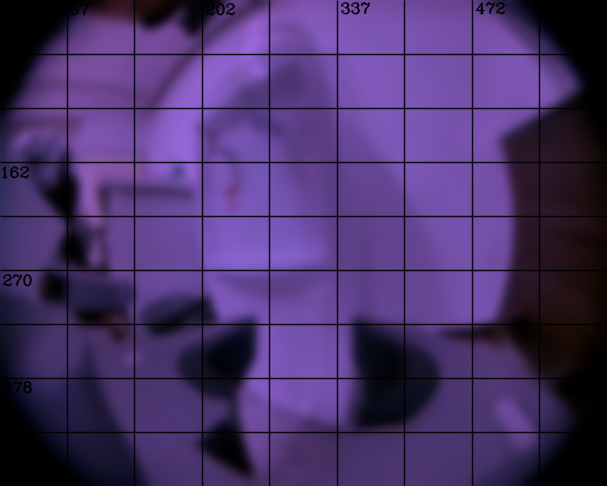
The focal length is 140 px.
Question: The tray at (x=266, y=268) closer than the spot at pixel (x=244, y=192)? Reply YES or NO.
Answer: YES.

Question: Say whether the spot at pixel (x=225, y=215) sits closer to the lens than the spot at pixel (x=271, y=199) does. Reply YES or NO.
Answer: NO.

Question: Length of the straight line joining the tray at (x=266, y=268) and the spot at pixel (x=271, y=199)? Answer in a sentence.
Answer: The distance separating the tray at (x=266, y=268) and the spot at pixel (x=271, y=199) is roughly 3.9 inches.

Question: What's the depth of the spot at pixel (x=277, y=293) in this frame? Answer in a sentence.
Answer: The photo places the spot at pixel (x=277, y=293) at a depth of 7.2 inches.

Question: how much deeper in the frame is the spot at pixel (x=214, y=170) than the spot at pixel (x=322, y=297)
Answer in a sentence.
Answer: How much farther the spot at pixel (x=214, y=170) is than the spot at pixel (x=322, y=297) from the camera: 3.1 inches.

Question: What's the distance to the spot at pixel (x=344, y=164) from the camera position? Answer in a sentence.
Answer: The camera is separated from the spot at pixel (x=344, y=164) by 5.0 inches.

